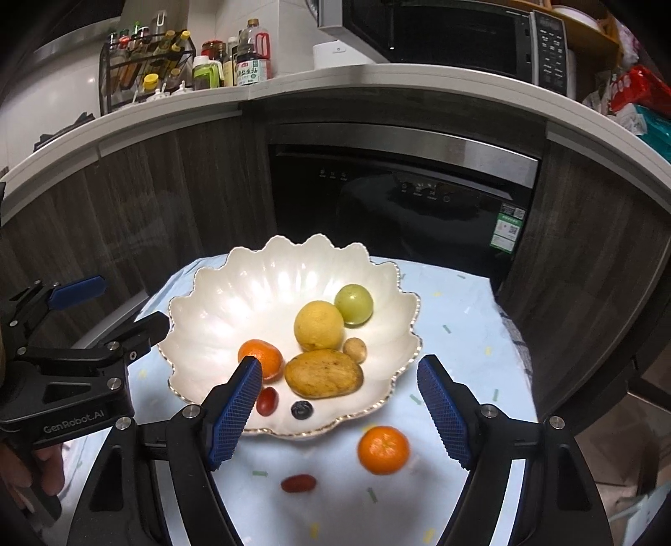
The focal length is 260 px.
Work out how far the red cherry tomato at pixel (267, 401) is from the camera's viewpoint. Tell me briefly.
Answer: Maybe 0.224 m.
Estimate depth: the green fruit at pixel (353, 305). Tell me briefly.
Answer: Roughly 0.296 m from the viewpoint.
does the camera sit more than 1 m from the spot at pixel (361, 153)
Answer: No
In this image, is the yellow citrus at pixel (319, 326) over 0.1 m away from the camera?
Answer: Yes
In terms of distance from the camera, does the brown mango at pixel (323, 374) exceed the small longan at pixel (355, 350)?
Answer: No
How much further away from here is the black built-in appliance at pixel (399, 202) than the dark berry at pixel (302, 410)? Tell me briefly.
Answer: Depth difference is 0.249 m.
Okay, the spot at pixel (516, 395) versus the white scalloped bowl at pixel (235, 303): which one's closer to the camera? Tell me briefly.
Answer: It looks like the spot at pixel (516, 395) is nearer.
